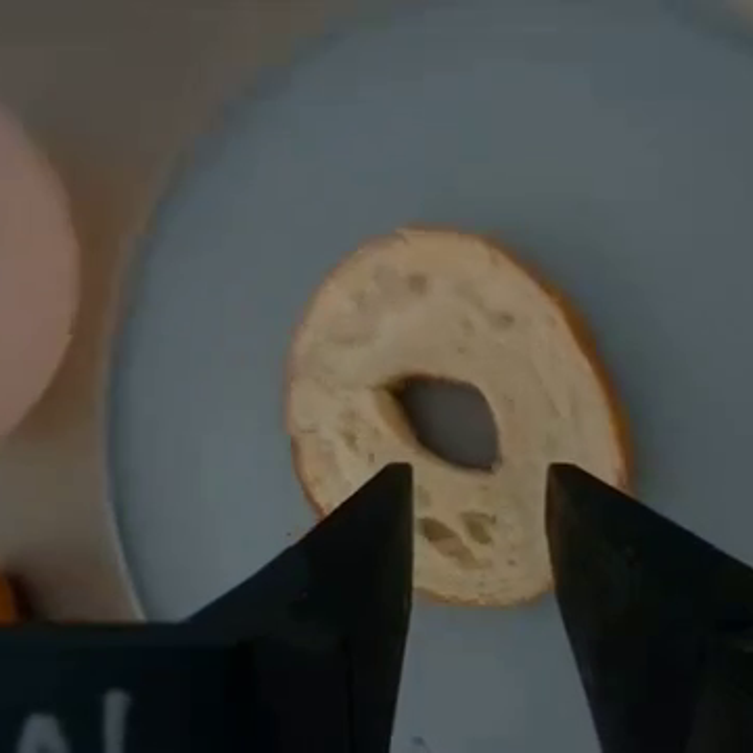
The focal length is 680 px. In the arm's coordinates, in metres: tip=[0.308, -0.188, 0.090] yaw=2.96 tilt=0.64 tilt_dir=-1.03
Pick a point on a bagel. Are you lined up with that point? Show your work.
Bagel: pixel (450, 408)
Where the gripper would land if it went straight down: (607, 484)
Error right in the image ≈ -0.043 m
Error up in the image ≈ 0.022 m
Image right, in the arm's axes = (cos(yaw), sin(yaw)) = (cos(2.96), sin(2.96)) = (-0.984, 0.181)
Image up, in the arm's axes = (-sin(yaw), cos(yaw)) = (-0.181, -0.984)
Move = error right × image right + error up × image up = -0.043 × (-0.984, 0.181) + 0.022 × (-0.181, -0.984) = (0.038, -0.029) m
New position = tip + move = (0.308, -0.188) + (0.038, -0.029) = (0.346, -0.217) m
Length of the move = √(0.038² + (-0.029)²) = 0.048 m
Lined up (within 0.02 m)? 0.048 ≥ 0.02, so no
